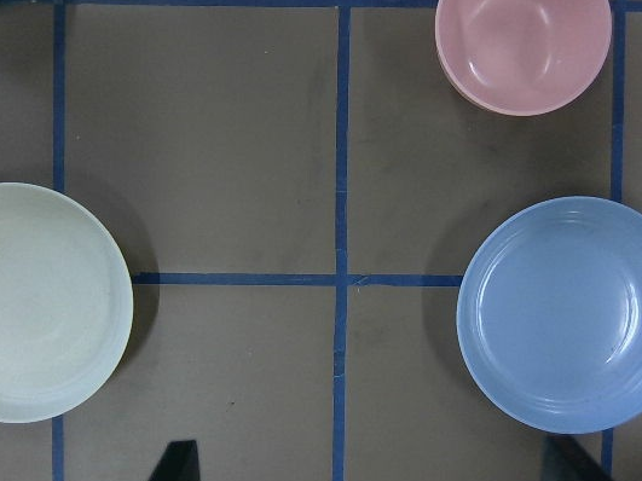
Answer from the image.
Range to point column 365, row 9 (inches)?
Looking through the camera, point column 365, row 9 is about 19.1 inches away.

From this vantage point, how far off is point column 267, row 322 (inches)?
Seen from the camera, point column 267, row 322 lies at a depth of 19.3 inches.

Report the point-to-point distance between point column 527, row 271 and point column 267, row 322. Use inches.
The straight-line distance between point column 527, row 271 and point column 267, row 322 is 9.0 inches.

What is the distance between the camera and point column 105, row 148 (inches)?
Relative to the camera, point column 105, row 148 sits at a depth of 19.2 inches.

How far back from the lens is point column 527, row 271 (inches)?
The distance between the lens and point column 527, row 271 is 19.1 inches.

How far does point column 369, row 366 lie from the point of view of this shot (inches)?
The distance from the camera to point column 369, row 366 is 19.3 inches.

Has point column 173, row 383 got more than 10 inches of space between it and the camera?
Yes

